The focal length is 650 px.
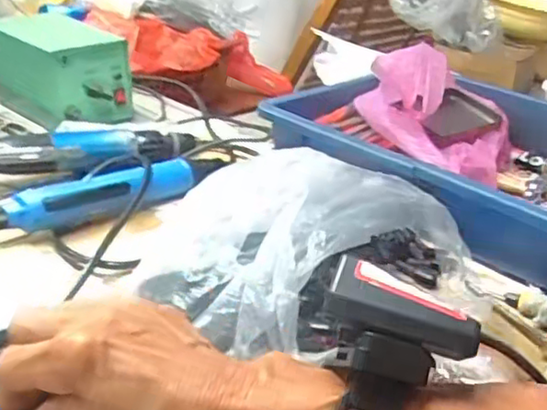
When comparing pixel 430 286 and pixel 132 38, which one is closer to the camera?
pixel 430 286

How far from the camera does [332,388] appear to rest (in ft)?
0.938

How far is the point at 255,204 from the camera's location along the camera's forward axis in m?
0.522

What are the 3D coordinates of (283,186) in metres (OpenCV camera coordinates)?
(0.011, -0.015, 0.542)

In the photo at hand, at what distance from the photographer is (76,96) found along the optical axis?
0.796 m

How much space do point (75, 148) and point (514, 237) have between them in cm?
41.9

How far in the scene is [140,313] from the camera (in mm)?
312

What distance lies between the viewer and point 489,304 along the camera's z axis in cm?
50.0

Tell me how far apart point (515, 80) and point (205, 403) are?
2.861 ft

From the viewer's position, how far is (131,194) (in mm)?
621

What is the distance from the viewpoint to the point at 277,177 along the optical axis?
549mm

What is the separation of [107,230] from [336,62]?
442 mm

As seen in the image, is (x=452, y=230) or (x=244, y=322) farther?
(x=452, y=230)

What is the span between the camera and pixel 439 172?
0.542 metres

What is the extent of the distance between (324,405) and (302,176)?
0.291 meters

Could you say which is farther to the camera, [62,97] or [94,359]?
[62,97]

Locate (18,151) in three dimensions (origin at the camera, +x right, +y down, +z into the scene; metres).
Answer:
(-0.225, -0.049, 0.662)

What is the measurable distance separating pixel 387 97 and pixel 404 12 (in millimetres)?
330

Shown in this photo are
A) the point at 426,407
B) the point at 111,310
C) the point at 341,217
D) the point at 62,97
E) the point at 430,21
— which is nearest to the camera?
the point at 426,407

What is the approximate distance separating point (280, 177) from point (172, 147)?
22.1cm

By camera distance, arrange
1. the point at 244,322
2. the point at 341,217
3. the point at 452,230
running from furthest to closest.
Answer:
the point at 452,230 > the point at 341,217 > the point at 244,322

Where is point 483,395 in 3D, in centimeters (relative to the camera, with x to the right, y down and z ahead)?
(9.4, 8.6, 27.9)

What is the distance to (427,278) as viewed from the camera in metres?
0.530
